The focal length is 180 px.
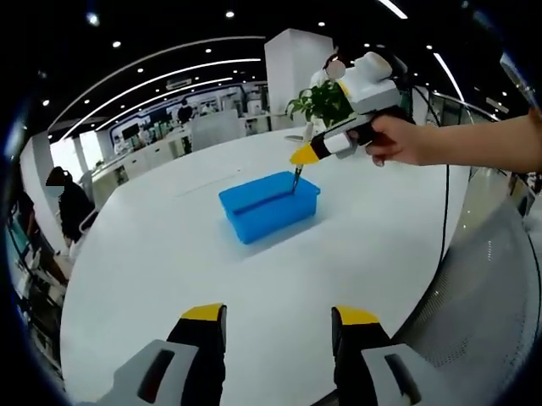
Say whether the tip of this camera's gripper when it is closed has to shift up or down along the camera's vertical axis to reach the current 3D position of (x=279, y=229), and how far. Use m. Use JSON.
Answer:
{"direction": "up", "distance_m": 0.039}

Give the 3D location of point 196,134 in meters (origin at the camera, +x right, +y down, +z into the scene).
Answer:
(-0.746, -0.760, 1.359)

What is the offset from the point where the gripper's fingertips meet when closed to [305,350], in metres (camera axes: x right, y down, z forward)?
(0.026, 0.092, 0.047)

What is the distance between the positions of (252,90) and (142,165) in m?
4.235

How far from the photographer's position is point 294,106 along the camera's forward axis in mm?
672

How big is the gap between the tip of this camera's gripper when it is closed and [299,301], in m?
0.114

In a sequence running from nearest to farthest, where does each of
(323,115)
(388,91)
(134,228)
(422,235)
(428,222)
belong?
1. (388,91)
2. (422,235)
3. (428,222)
4. (134,228)
5. (323,115)

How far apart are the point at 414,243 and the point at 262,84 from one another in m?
6.035

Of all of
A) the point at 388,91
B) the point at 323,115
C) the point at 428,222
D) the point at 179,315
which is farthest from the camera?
the point at 323,115

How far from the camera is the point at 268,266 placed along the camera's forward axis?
0.266 m

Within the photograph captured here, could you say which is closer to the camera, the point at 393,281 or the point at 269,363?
the point at 269,363

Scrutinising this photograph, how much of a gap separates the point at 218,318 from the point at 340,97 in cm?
72.4

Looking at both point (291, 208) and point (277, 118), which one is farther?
point (277, 118)

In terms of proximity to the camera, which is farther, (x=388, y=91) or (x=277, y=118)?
(x=277, y=118)

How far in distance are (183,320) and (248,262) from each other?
0.203 metres

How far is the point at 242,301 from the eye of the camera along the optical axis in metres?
0.221

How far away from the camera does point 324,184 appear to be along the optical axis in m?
0.449

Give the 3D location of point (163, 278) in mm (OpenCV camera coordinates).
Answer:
(-205, 105, 253)

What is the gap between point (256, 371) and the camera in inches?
5.70

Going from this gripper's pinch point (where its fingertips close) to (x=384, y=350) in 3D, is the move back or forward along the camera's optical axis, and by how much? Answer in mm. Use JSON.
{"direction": "back", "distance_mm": 67}

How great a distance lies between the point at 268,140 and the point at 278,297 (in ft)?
2.744

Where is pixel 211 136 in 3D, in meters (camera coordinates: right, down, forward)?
(-0.628, -0.759, 1.433)

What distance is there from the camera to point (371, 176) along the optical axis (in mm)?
477

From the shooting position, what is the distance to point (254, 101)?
9.336 feet

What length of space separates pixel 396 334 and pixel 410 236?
0.644 ft

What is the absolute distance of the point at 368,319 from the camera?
0.247ft

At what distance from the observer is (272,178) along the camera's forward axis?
392mm
